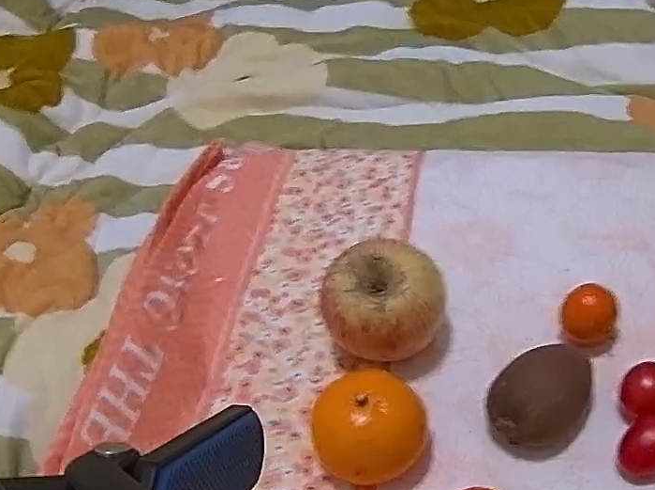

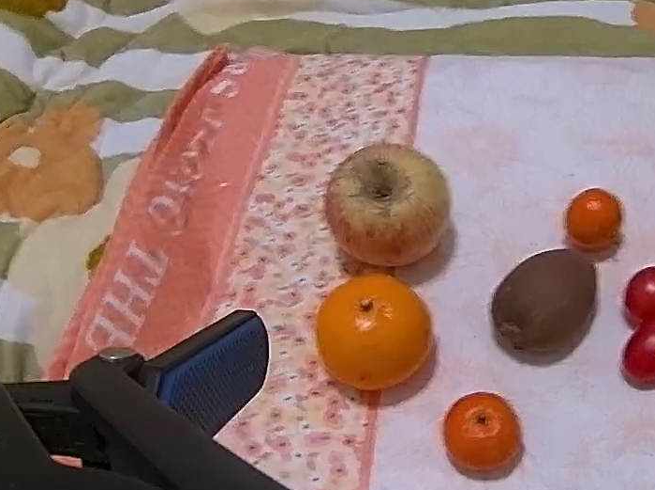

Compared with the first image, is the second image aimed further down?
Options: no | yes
yes

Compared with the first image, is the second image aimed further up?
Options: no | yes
no

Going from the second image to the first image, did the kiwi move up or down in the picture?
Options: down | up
down

